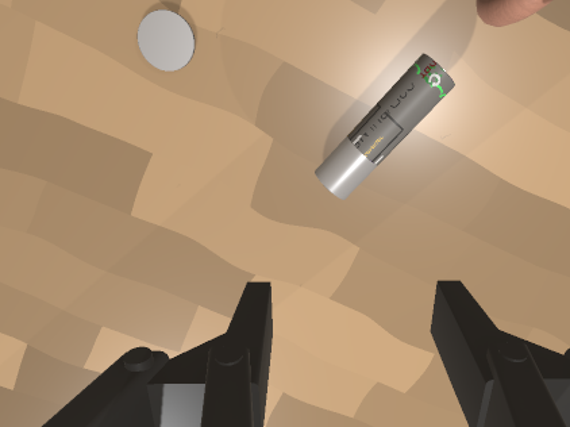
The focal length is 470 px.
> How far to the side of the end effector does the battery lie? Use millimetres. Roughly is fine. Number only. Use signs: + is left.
-21
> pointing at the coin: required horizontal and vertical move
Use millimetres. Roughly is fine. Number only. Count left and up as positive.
66, 52
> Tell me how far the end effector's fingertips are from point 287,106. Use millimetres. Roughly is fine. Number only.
121
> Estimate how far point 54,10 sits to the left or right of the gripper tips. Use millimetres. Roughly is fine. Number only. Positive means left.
110
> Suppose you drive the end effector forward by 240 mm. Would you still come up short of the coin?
No
